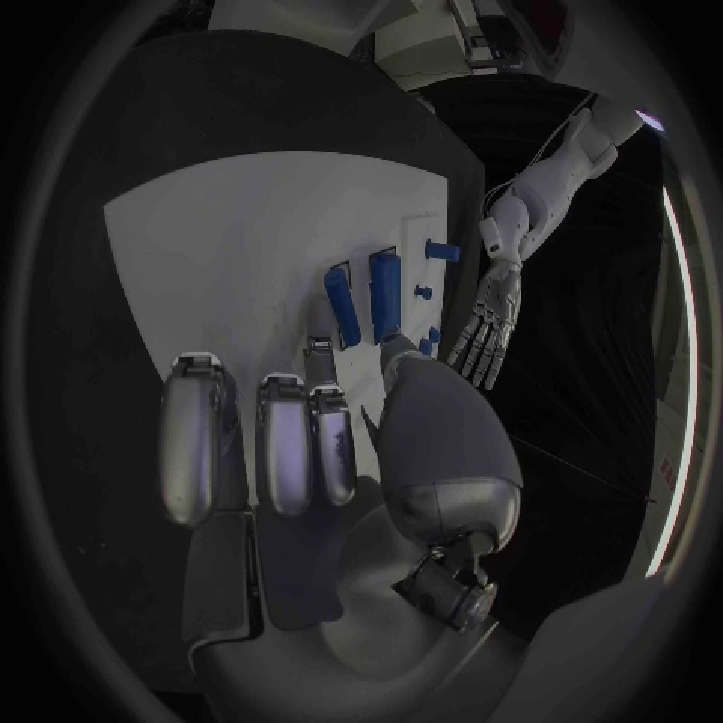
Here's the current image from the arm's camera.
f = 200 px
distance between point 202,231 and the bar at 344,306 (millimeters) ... 96
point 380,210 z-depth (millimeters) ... 173
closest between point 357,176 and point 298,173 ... point 298,173
